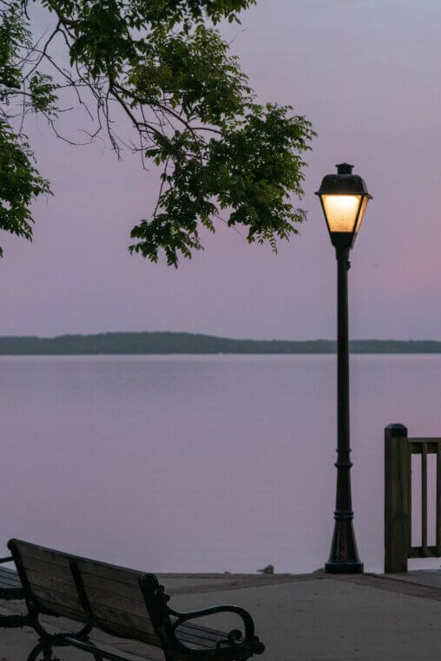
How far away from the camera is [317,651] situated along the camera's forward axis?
26.2ft

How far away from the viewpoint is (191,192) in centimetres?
998

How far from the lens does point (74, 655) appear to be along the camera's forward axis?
7925 millimetres

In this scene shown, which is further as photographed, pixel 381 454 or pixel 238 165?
pixel 381 454

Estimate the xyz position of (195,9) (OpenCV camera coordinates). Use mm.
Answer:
(-165, -2153, 8099)

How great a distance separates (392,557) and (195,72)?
4819mm

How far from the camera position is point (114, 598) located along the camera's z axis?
6.06m

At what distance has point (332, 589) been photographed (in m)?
10.4

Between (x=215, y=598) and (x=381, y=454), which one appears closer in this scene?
(x=215, y=598)

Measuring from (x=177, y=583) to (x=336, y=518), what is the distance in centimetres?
166

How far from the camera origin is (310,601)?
9.80m

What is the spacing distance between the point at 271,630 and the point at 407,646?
42.0 inches

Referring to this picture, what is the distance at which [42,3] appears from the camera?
27.8 feet

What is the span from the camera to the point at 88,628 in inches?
266

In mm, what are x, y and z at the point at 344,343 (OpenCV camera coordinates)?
(1223, 133, 11833)

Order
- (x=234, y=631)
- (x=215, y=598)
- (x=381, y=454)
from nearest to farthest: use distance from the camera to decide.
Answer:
1. (x=234, y=631)
2. (x=215, y=598)
3. (x=381, y=454)

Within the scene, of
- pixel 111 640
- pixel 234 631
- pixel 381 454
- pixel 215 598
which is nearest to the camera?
pixel 234 631

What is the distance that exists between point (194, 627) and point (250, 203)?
4765mm

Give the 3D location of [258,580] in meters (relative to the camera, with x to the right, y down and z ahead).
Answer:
(0.35, 2.34, 11.15)

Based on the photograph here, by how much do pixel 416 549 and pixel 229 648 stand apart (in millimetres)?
5705

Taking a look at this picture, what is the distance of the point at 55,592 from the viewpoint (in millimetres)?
6666

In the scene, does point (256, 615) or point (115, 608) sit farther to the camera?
point (256, 615)

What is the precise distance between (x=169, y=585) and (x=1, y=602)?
1541 mm
